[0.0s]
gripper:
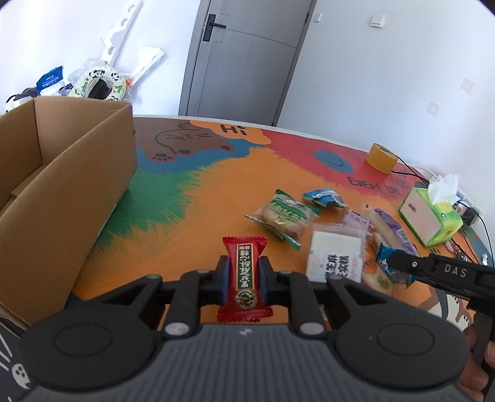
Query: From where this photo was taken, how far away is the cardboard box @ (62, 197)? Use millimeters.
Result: Close to 107 mm.
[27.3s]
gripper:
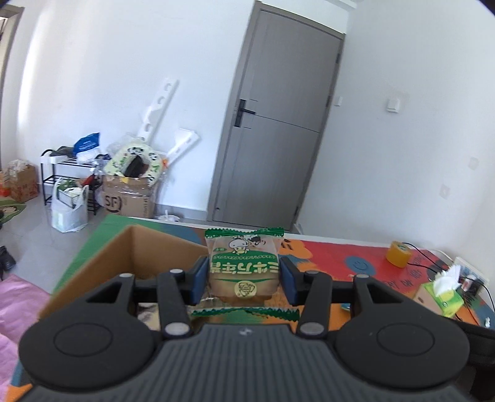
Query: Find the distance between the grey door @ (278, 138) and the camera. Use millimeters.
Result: The camera is 1869 mm from the grey door @ (278, 138).
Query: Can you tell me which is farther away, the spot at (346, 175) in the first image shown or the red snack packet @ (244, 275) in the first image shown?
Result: The spot at (346, 175) in the first image shown, it's more distant.
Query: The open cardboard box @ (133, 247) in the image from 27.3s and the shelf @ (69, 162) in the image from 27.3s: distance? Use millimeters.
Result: Just about 1833 mm.
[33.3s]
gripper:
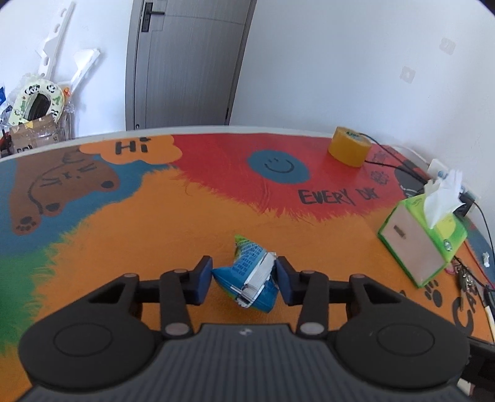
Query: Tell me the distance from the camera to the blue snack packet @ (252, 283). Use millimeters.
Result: 134 mm, roughly.
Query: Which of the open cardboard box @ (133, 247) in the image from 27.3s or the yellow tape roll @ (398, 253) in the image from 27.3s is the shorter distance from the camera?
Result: That would be the open cardboard box.
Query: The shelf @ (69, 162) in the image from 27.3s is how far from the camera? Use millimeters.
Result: The camera is 1505 mm from the shelf @ (69, 162) in the image from 27.3s.
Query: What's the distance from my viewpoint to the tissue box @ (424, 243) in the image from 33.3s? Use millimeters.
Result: It's roughly 194 mm from the lens.
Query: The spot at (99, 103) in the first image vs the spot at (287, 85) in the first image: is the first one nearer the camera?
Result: Yep
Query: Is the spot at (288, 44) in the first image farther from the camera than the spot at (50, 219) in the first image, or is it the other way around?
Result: The spot at (288, 44) in the first image is more distant.
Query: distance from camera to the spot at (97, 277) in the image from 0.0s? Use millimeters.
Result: Roughly 153 mm from the viewpoint.
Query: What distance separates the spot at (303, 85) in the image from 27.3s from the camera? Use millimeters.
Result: Roughly 1704 mm.
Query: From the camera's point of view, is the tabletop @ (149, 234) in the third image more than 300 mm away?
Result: Nope
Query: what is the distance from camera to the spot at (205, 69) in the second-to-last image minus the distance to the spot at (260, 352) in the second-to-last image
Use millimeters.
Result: Close to 1493 mm.
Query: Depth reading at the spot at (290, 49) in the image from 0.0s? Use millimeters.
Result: Approximately 1528 mm.
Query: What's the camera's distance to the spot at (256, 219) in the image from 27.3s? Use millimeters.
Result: The depth is 2147 mm.
